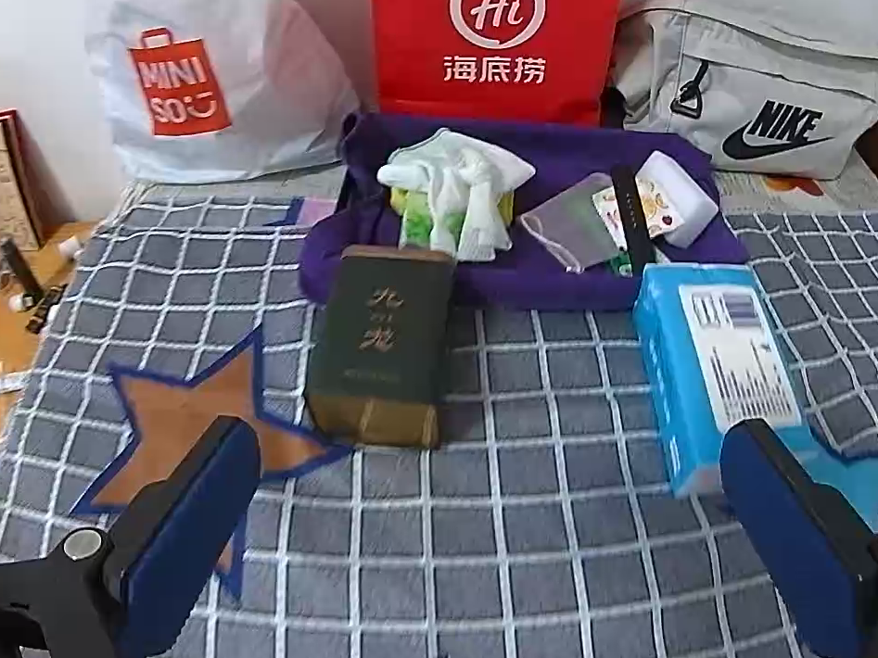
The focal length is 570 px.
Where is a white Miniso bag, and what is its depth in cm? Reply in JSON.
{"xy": [195, 35], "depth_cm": 37.8}
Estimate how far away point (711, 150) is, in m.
0.575
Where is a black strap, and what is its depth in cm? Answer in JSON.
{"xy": [635, 221], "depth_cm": 47.9}
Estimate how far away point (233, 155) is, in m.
0.481
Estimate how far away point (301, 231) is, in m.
0.480
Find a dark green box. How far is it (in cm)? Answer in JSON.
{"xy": [384, 342], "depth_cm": 33.2}
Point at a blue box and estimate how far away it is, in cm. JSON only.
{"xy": [721, 370], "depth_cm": 33.8}
